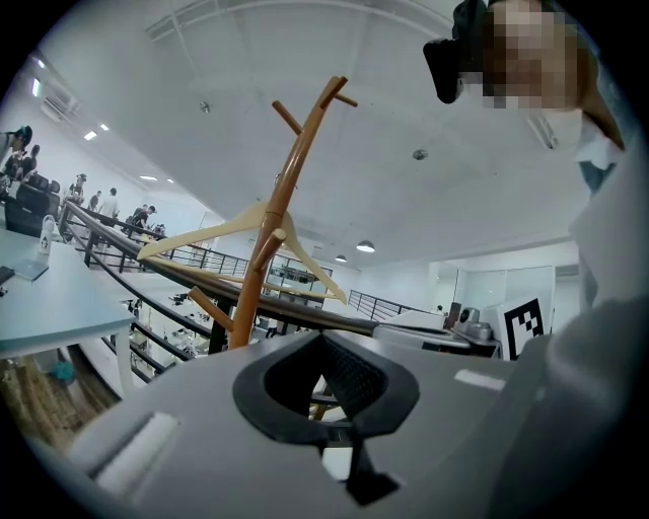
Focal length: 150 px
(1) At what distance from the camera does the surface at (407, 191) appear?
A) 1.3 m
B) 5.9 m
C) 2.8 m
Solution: C)
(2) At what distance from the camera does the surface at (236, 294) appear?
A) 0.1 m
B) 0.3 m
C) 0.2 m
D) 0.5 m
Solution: D)
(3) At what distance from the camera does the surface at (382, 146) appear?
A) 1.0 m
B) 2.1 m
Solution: B)
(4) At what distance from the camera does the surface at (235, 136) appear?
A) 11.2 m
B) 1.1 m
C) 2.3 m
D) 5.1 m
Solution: C)
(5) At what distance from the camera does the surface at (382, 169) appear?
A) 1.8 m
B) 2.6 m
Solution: B)
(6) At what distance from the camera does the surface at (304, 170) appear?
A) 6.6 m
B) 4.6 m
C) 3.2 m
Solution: C)
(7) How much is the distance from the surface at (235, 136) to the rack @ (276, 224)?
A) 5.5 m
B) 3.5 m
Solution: B)
